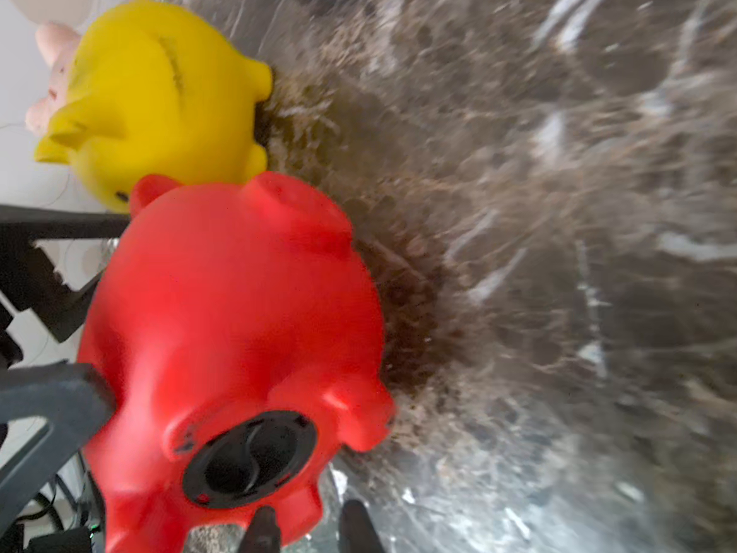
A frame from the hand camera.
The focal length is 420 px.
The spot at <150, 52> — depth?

Roughly 8 inches.

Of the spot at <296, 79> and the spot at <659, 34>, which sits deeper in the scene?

The spot at <296, 79>.

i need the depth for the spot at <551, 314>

Roughly 5 inches.

